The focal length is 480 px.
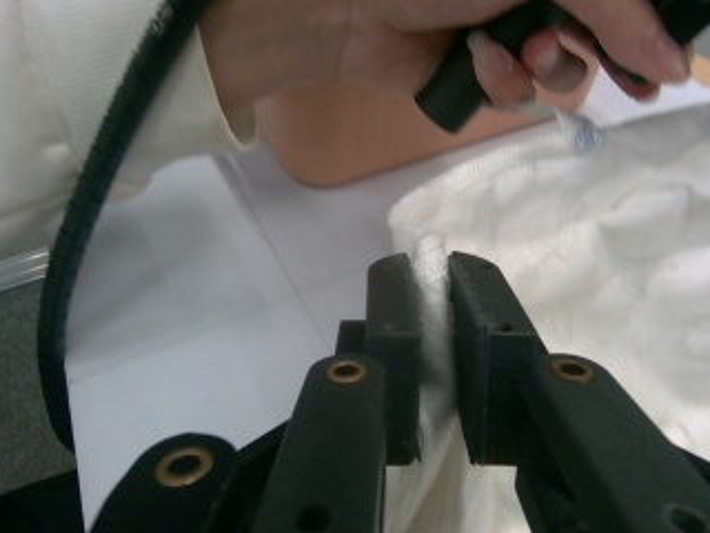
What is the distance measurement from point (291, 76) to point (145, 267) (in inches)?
5.10

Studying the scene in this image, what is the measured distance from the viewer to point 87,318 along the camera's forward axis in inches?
9.27

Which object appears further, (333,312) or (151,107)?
(333,312)

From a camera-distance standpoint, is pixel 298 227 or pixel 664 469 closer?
pixel 664 469

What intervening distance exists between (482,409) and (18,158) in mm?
195

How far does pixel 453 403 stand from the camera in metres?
0.09

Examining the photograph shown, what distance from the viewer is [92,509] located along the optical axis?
7.11 inches

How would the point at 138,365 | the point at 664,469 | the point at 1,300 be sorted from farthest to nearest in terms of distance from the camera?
the point at 1,300, the point at 138,365, the point at 664,469

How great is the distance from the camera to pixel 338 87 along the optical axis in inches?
9.81

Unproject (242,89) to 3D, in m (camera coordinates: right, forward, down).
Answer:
(-0.043, 0.191, -0.069)

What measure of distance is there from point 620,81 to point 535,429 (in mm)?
168

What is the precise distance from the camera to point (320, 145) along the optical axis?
0.27 meters

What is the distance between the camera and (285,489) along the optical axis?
0.170 feet

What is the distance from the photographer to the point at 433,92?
0.19 metres

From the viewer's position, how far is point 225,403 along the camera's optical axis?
206 millimetres

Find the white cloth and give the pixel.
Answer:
(626, 256)

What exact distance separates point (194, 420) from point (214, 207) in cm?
13.0

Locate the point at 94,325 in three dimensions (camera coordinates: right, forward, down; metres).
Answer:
(-0.122, 0.233, 0.028)
